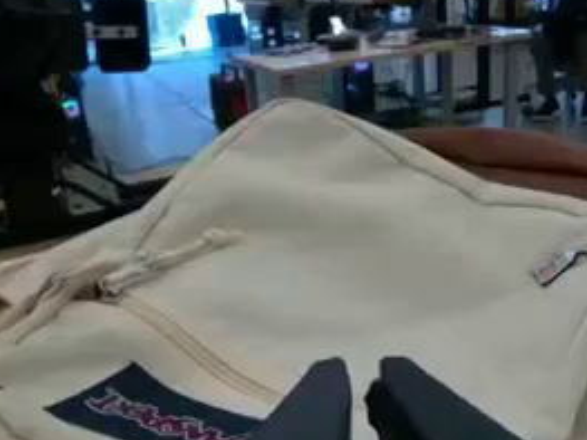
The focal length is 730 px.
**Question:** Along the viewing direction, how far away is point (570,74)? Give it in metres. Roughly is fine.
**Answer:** 4.64 metres

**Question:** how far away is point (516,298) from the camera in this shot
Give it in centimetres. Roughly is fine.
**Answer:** 34 centimetres

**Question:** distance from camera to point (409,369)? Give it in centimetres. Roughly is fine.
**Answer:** 10 centimetres

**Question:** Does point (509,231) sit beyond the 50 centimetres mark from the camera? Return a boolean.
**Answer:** false

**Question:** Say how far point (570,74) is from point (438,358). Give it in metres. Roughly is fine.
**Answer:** 4.73 metres

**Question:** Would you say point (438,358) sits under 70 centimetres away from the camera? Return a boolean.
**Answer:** true

